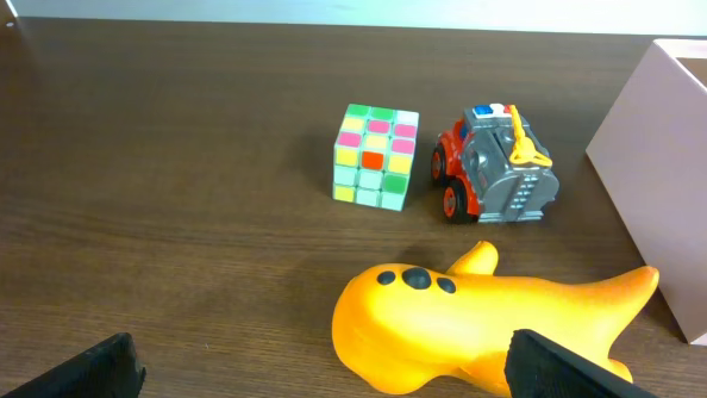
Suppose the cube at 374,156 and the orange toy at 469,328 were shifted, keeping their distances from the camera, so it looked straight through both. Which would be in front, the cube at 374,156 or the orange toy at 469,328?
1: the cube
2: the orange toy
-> 2
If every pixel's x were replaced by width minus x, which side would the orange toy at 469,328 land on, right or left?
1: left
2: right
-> 1
